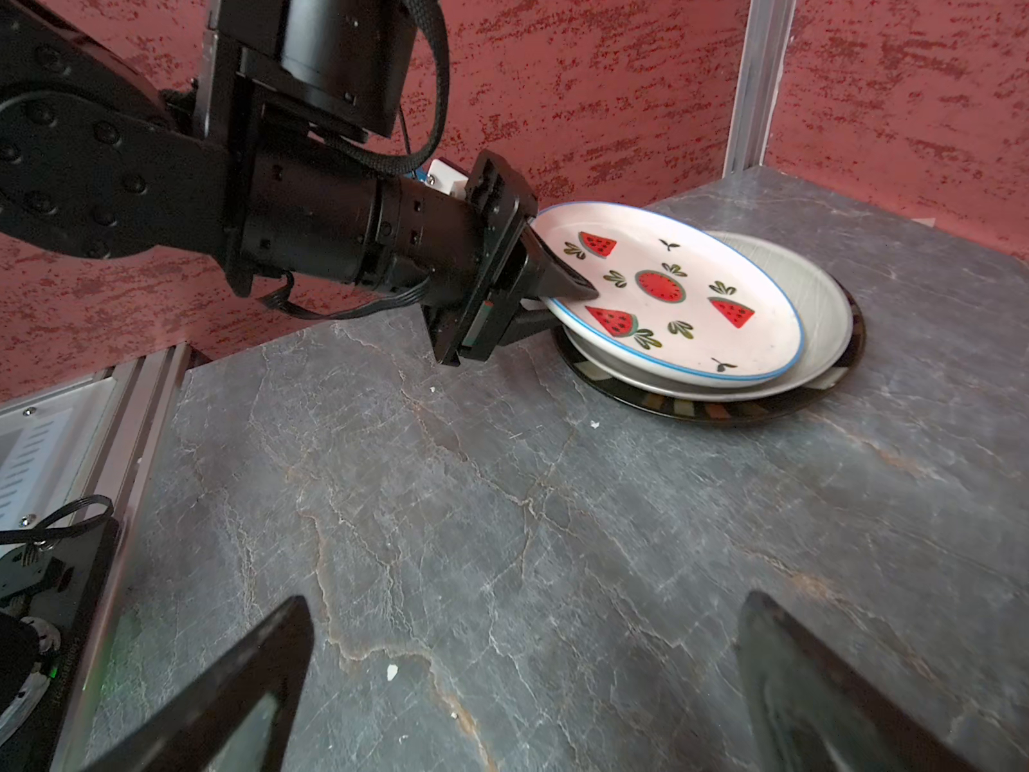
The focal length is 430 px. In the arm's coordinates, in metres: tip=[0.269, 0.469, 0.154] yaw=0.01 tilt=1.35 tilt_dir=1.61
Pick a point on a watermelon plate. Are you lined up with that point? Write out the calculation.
Watermelon plate: pixel (669, 293)
Where the gripper would land if lowered vertically: (562, 770)
Offset right in the picture ≈ 0.105 m
Offset up in the picture ≈ 0.240 m
Picture right, in the arm's axes = (cos(yaw), sin(yaw)) = (cos(0.01), sin(0.01)) = (1.000, 0.010)
Picture up, in the arm's axes = (-sin(yaw), cos(yaw)) = (-0.010, 1.000)
Move = offset right · picture right + offset up · picture up = 0.105 · (1.000, 0.010) + 0.240 · (-0.010, 1.000) = (0.103, 0.241) m
New position = tip + move = (0.269, 0.469) + (0.103, 0.241) = (0.372, 0.710) m
Distance to move = √(0.103² + 0.241²) = 0.262 m
Lined up (within 0.02 m)? 0.262 ≥ 0.02, so no
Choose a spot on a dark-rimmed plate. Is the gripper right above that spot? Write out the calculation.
Dark-rimmed plate: pixel (710, 407)
Where the gripper would land if lowered vertically: (562, 770)
Offset right in the picture ≈ 0.109 m
Offset up in the picture ≈ 0.155 m
Picture right, in the arm's axes = (cos(yaw), sin(yaw)) = (cos(0.01), sin(0.01)) = (1.000, 0.010)
Picture up, in the arm's axes = (-sin(yaw), cos(yaw)) = (-0.010, 1.000)
Move = offset right · picture right + offset up · picture up = 0.109 · (1.000, 0.010) + 0.155 · (-0.010, 1.000) = (0.107, 0.156) m
New position = tip + move = (0.269, 0.469) + (0.107, 0.156) = (0.376, 0.625) m
Distance to move = √(0.107² + 0.156²) = 0.189 m
Lined up (within 0.02 m)? 0.189 ≥ 0.02, so no
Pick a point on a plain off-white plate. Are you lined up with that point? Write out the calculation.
Plain off-white plate: pixel (822, 301)
Where the gripper would land if lowered vertically: (562, 770)
Offset right in the picture ≈ 0.211 m
Offset up in the picture ≈ 0.228 m
Picture right, in the arm's axes = (cos(yaw), sin(yaw)) = (cos(0.01), sin(0.01)) = (1.000, 0.010)
Picture up, in the arm's axes = (-sin(yaw), cos(yaw)) = (-0.010, 1.000)
Move = offset right · picture right + offset up · picture up = 0.211 · (1.000, 0.010) + 0.228 · (-0.010, 1.000) = (0.209, 0.230) m
New position = tip + move = (0.269, 0.469) + (0.209, 0.230) = (0.478, 0.699) m
Distance to move = √(0.209² + 0.230²) = 0.311 m
Lined up (within 0.02 m)? 0.311 ≥ 0.02, so no
